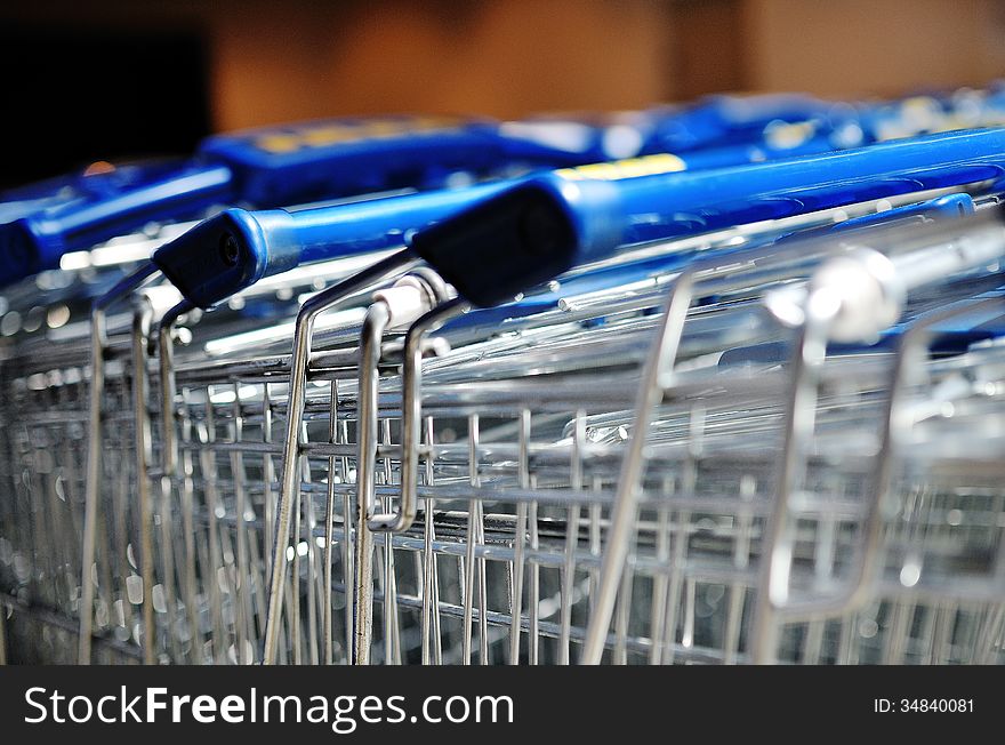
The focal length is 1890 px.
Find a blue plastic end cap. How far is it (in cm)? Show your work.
Pixel: (511, 240)
Endpoints: (433, 265), (606, 185)
Size in the image = √((606 - 433)² + (265 - 185)²) = 191 px
True size ≈ 8.0 cm
Depth = focal length · true size / size in the image = 1890 · 8.0 / 191 = 79.2 cm
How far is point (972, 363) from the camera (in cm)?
87.7
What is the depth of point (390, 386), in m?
0.97
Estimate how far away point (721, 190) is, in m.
0.83
